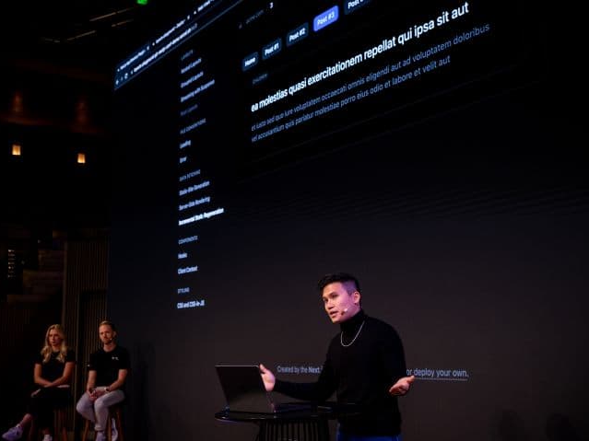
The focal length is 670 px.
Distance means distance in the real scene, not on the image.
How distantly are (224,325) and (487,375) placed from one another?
8.11ft

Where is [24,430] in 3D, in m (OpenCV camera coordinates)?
(-2.95, 2.29, 7.31)

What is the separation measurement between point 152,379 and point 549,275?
4.16 metres

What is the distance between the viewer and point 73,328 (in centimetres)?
937

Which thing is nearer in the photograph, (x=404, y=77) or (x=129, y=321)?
(x=404, y=77)

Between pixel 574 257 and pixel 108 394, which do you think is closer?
pixel 574 257

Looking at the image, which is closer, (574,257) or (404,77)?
(574,257)

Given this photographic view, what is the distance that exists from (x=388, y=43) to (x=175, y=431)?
3778mm

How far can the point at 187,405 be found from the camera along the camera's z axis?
573cm

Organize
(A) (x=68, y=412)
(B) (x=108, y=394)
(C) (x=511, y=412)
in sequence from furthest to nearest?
(A) (x=68, y=412) → (B) (x=108, y=394) → (C) (x=511, y=412)

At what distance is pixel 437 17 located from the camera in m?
3.78

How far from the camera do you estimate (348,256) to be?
433 centimetres

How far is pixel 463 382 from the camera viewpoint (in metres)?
3.56

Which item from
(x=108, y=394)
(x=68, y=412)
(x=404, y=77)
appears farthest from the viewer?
(x=68, y=412)

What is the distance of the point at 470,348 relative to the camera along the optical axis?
3.54 meters

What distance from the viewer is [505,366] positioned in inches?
132

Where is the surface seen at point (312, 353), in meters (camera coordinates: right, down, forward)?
(0.12, 0.90, 4.53)

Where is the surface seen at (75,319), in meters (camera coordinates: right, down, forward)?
(-3.07, 1.39, 9.37)

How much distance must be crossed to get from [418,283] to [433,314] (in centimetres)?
21

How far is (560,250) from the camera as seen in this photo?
10.5 feet

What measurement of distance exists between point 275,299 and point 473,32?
2.34 m

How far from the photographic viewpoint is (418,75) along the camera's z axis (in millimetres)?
3854

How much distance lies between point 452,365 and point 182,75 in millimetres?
3824
